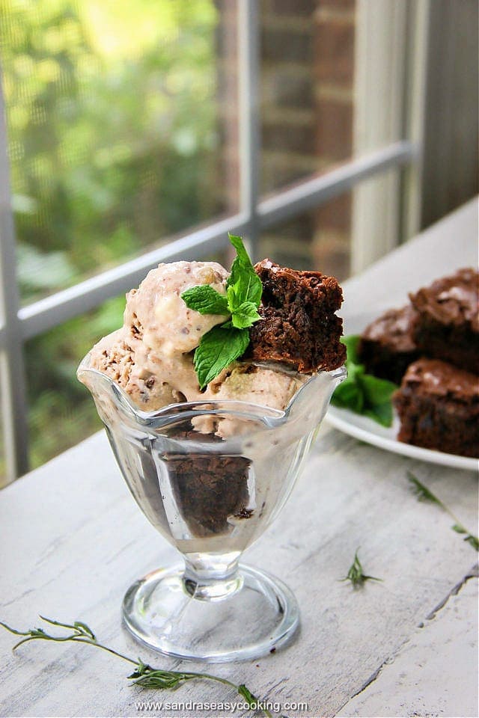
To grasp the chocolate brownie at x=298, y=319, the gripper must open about 1.4 in.
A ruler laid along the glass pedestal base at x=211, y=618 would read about 2.9 in.
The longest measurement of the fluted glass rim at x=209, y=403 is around 3.9 in.
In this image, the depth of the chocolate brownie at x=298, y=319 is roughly 20.0 in.
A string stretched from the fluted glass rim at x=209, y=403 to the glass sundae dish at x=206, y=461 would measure 0.9 in.
